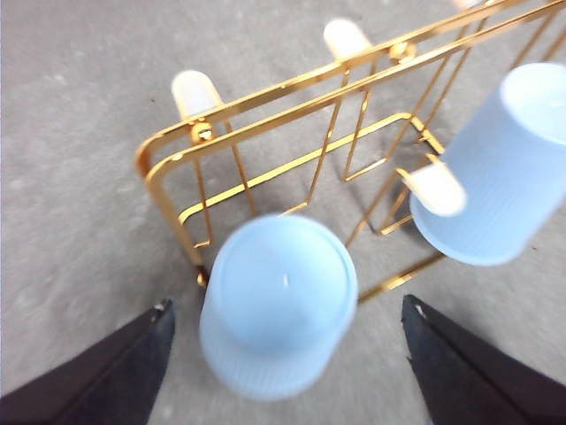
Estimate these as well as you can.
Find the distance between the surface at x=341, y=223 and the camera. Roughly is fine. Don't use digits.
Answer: thirty-three centimetres
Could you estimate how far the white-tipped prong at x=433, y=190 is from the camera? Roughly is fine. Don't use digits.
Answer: eighteen centimetres
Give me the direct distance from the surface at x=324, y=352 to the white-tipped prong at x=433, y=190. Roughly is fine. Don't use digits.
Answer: eight centimetres
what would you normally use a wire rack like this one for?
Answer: holding or drying cups
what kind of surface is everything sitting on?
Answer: a plain grey surface
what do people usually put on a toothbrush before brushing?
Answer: toothpaste
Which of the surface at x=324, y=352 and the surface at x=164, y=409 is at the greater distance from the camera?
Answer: the surface at x=164, y=409
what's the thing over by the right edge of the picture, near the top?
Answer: a light blue cup
